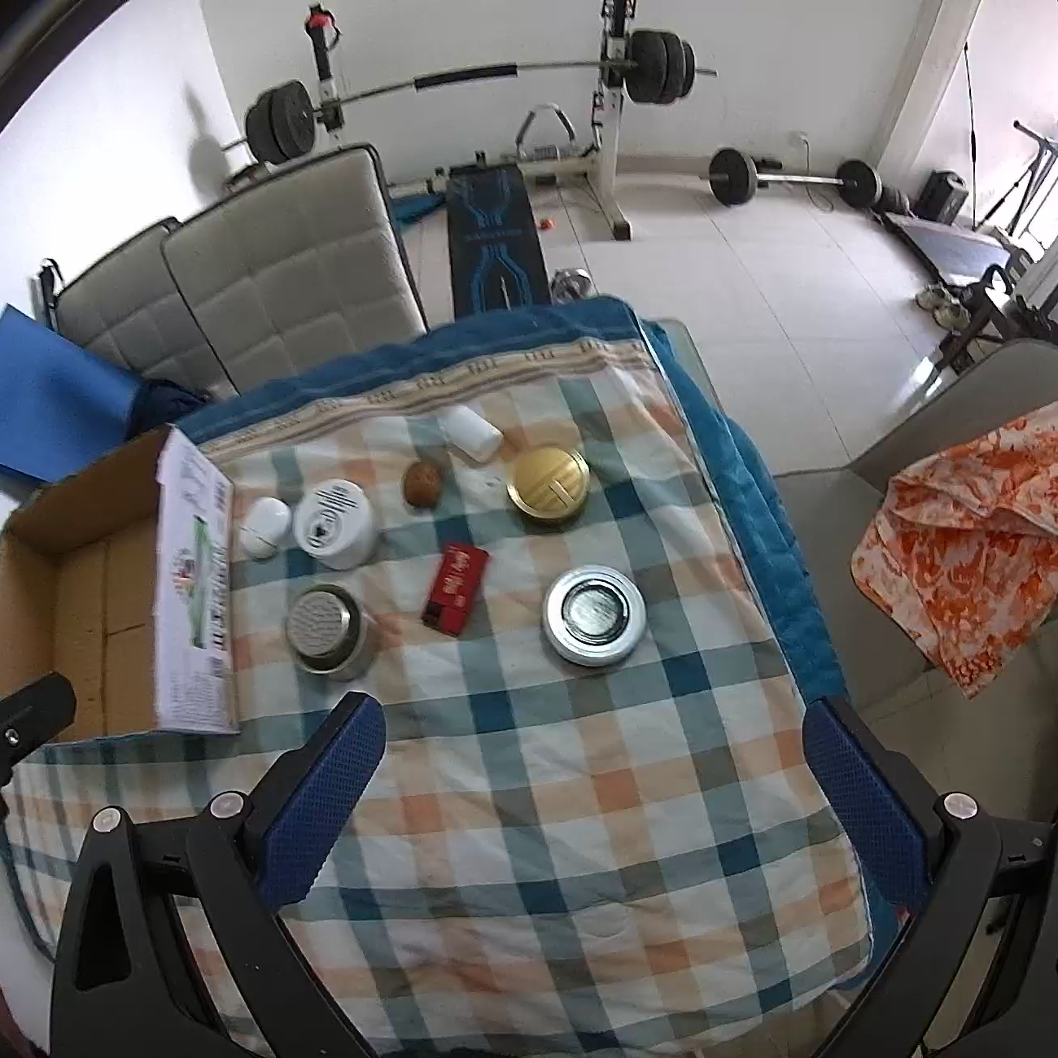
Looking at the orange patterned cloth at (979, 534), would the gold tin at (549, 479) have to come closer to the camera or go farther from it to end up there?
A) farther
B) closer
A) farther
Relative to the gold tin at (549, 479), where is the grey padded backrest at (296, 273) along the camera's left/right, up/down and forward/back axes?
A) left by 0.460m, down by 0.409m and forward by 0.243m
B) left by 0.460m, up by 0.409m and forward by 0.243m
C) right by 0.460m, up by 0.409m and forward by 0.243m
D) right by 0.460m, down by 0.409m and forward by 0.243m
B) left by 0.460m, up by 0.409m and forward by 0.243m
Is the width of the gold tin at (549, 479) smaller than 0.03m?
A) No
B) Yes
A) No
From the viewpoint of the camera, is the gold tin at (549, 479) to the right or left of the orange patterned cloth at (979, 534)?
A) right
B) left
B) left
